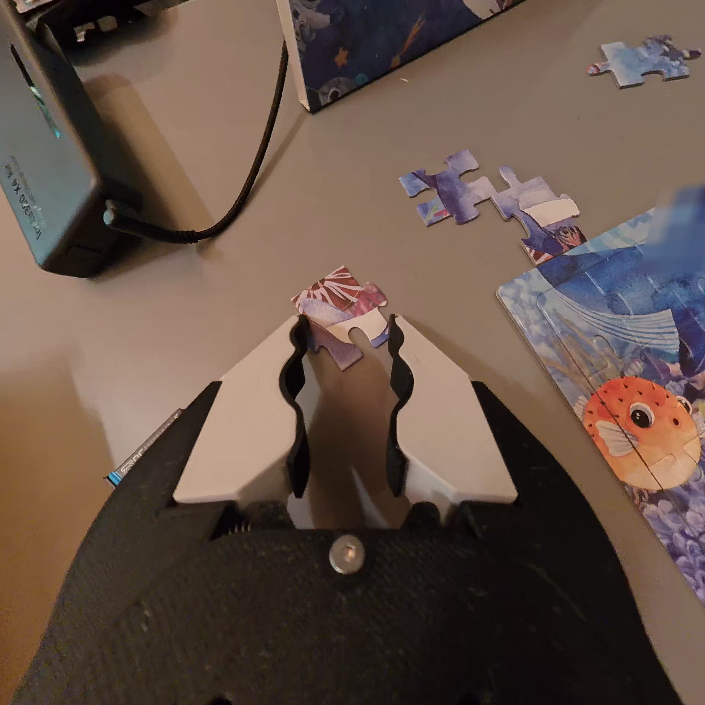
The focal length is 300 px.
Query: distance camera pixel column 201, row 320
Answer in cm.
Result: 15.3 centimetres
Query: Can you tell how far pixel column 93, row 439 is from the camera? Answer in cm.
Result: 14.0 centimetres
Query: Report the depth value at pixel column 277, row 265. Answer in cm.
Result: 16.0 centimetres
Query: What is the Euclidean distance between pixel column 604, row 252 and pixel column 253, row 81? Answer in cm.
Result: 23.1 centimetres
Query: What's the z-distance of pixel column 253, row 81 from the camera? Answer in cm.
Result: 18.4 centimetres
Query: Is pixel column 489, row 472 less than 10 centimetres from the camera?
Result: yes
